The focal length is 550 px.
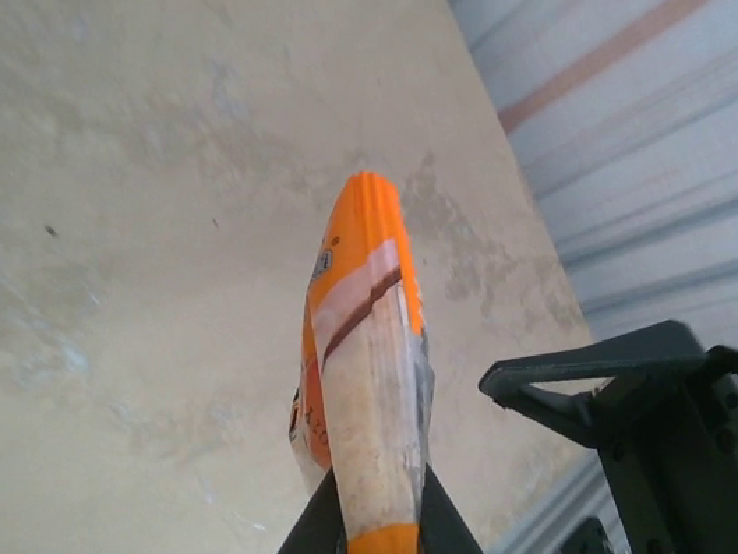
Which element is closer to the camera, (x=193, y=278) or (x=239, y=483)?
(x=239, y=483)

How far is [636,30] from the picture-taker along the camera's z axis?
0.637 m

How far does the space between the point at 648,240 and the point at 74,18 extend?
2.165ft

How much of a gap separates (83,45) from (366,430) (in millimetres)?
461

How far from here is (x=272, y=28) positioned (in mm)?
542

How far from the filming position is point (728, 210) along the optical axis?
2.021 ft

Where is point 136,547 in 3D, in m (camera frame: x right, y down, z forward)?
(-0.151, 0.176, 0.345)

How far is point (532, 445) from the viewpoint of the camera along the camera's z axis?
0.583 metres

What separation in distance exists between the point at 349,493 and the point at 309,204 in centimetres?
44.7

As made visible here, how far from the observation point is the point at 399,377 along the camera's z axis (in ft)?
0.254

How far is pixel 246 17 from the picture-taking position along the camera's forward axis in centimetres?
52.7

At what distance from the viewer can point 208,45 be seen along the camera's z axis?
492 millimetres

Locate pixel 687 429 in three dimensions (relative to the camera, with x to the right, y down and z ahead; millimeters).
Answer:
(118, 56, 197)

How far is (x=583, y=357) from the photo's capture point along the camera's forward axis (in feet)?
0.633

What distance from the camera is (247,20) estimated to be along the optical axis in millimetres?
526

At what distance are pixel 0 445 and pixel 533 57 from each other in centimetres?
72.2

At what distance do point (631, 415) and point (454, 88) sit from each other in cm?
55.3

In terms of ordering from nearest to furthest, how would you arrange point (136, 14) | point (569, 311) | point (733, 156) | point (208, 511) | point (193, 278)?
point (208, 511) < point (193, 278) < point (136, 14) < point (733, 156) < point (569, 311)

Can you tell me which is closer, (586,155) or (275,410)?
(275,410)

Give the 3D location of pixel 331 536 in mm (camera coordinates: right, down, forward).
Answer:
(-5, 33, 68)

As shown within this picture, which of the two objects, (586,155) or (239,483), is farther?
(586,155)

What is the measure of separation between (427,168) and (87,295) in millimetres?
378

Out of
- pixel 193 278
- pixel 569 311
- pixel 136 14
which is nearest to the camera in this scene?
pixel 193 278
